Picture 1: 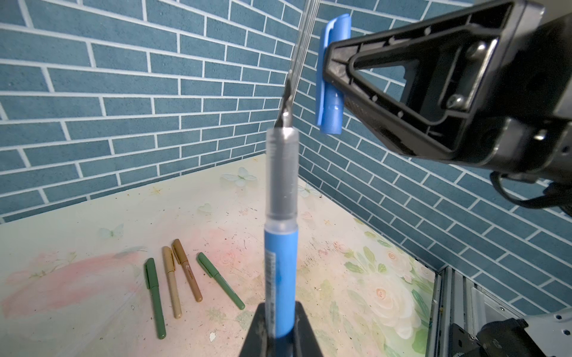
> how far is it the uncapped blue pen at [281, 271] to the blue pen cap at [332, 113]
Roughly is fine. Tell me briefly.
About 83 mm.
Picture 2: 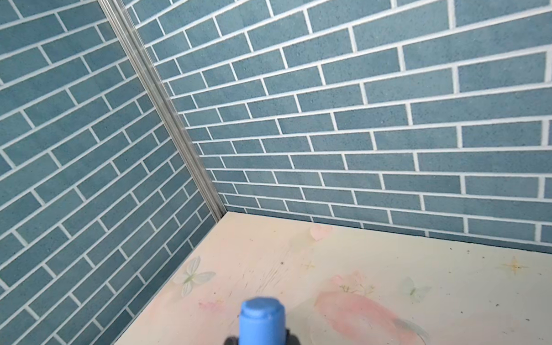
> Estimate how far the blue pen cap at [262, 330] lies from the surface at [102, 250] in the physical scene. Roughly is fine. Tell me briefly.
Around 716 mm, point to point.
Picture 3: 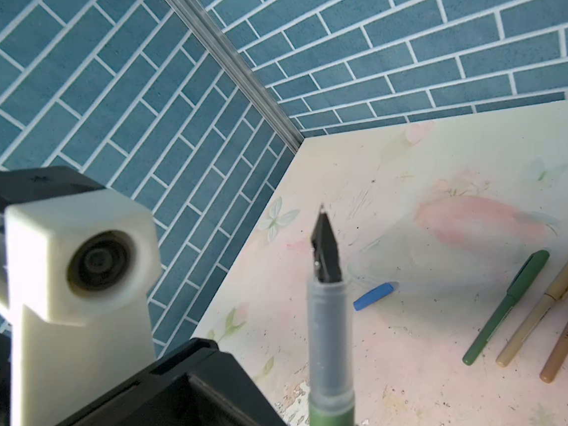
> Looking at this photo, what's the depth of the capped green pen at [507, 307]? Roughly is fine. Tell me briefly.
Roughly 311 mm.
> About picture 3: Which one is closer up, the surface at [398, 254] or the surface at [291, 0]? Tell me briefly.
Pretty sure it's the surface at [398, 254].
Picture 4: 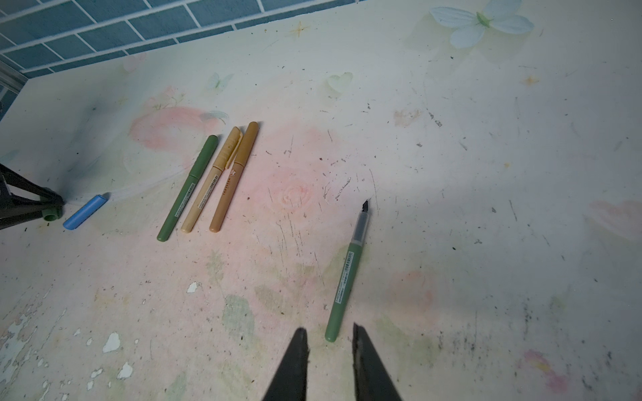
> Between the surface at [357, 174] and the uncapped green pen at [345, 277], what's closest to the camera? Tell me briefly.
That would be the uncapped green pen at [345, 277].
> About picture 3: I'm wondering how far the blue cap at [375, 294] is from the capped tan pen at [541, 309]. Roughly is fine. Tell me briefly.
roughly 190 mm
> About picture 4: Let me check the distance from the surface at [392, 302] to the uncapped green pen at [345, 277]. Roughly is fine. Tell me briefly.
44 mm or so.
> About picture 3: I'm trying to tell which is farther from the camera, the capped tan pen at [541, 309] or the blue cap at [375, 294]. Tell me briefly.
The blue cap is the more distant one.
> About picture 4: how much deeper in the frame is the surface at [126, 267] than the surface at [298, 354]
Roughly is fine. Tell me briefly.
Close to 192 mm.
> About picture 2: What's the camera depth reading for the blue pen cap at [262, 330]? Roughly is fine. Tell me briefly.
Maybe 79 mm.
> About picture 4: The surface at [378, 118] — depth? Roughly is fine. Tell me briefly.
Maybe 265 mm.
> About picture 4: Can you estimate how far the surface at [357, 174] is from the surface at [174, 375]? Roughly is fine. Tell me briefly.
Roughly 257 mm in a straight line.
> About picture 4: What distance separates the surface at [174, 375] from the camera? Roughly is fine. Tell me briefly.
214 mm or so.
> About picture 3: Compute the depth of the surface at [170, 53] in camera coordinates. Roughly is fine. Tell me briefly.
Roughly 705 mm.
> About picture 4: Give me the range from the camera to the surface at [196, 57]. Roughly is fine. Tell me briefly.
Looks like 391 mm.
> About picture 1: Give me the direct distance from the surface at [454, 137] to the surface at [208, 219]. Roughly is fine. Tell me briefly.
About 496 mm apart.
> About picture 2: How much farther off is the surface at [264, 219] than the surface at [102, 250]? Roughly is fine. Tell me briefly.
Looks like 144 mm.
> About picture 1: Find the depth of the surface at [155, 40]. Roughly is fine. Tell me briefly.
Roughly 400 mm.
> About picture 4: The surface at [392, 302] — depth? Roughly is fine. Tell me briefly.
Roughly 196 mm from the viewpoint.
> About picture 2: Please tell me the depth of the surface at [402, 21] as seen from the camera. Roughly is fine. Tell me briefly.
Roughly 425 mm from the viewpoint.
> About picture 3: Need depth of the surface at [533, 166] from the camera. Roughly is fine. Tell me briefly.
Looks like 392 mm.
